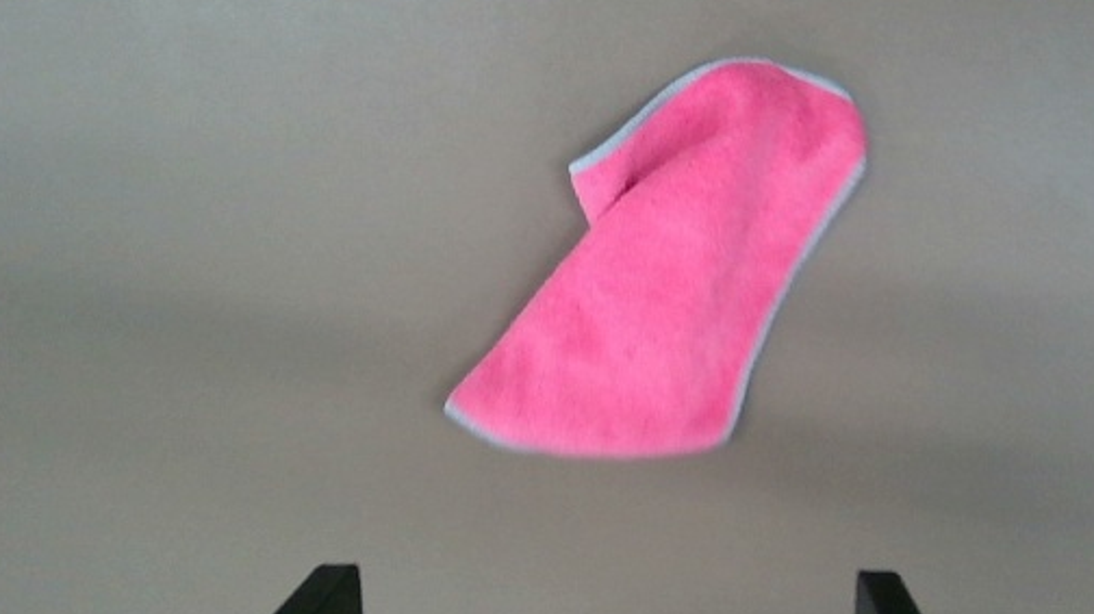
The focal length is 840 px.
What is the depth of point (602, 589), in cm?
47.4
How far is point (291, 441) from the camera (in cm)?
45.3
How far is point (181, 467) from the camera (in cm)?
45.4
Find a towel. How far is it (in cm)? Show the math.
Pixel: (713, 194)
Endpoints: (570, 454), (776, 63)
Size in the image = √((776 − 570)² + (454 − 63)²) = 442 px
Real size ≈ 22.7 cm
Depth = focal length × real size / size in the image = 840 × 22.7 / 442 = 43.1 cm
